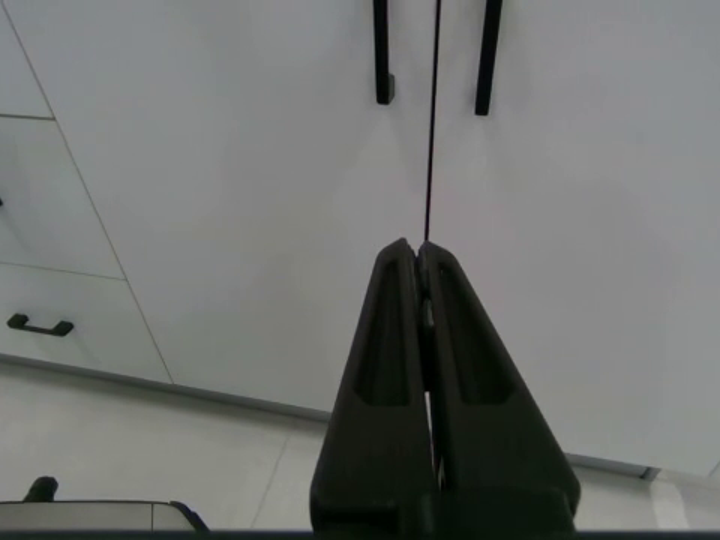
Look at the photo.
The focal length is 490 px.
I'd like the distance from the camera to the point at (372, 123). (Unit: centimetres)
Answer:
About 42.5 centimetres.
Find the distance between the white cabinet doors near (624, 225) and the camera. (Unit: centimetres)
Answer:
About 41.9 centimetres.
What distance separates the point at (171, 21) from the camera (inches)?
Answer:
About 16.3 inches.
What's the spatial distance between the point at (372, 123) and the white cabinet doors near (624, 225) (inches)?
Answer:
About 9.4 inches.
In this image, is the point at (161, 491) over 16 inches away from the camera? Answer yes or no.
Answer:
Yes.
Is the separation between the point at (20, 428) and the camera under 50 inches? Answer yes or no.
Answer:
Yes.
